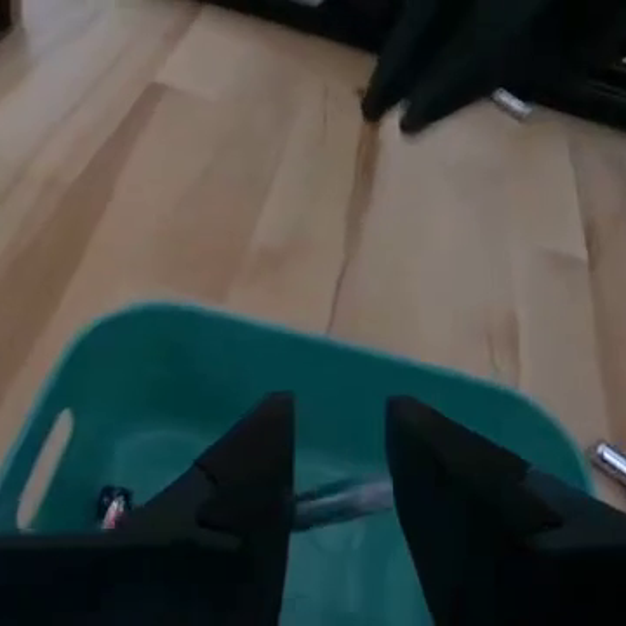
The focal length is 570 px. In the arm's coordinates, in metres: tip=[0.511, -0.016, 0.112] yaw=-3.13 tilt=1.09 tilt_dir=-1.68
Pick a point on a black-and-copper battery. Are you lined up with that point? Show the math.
Black-and-copper battery: pixel (619, 466)
Going straight down, the gripper lands at: (249, 581)
Gap right in the image ≈ 0.153 m
Gap up in the image ≈ 0.050 m
Image right, in the arm's axes = (cos(yaw), sin(yaw)) = (cos(-3.13), sin(-3.13)) = (-1.000, -0.012)
Image up, in the arm's axes = (-sin(yaw), cos(yaw)) = (0.012, -1.000)
Move = gap right · image right + gap up · image up = 0.153 · (-1.000, -0.012) + 0.050 · (0.012, -1.000) = (-0.152, -0.052) m
New position = tip + move = (0.511, -0.016) + (-0.152, -0.052) = (0.359, -0.068) m
Distance to move = √((-0.152)² + (-0.052)²) = 0.161 m
Lined up (within 0.02 m)? 0.161 ≥ 0.02, so no
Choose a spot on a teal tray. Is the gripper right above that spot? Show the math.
Teal tray: pixel (171, 366)
Going straight down, the gripper lands at: (249, 581)
Gap right in the image ≈ -0.035 m
Gap up in the image ≈ 0.054 m
Image right, in the arm's axes = (cos(yaw), sin(yaw)) = (cos(-3.13), sin(-3.13)) = (-1.000, -0.012)
Image up, in the arm's axes = (-sin(yaw), cos(yaw)) = (0.012, -1.000)
Move = gap right · image right + gap up · image up = -0.035 · (-1.000, -0.012) + 0.054 · (0.012, -1.000) = (0.036, -0.054) m
New position = tip + move = (0.511, -0.016) + (0.036, -0.054) = (0.547, -0.070) m
Distance to move = √(0.036² + (-0.054)²) = 0.065 m
Lined up (within 0.02 m)? 0.065 ≥ 0.02, so no
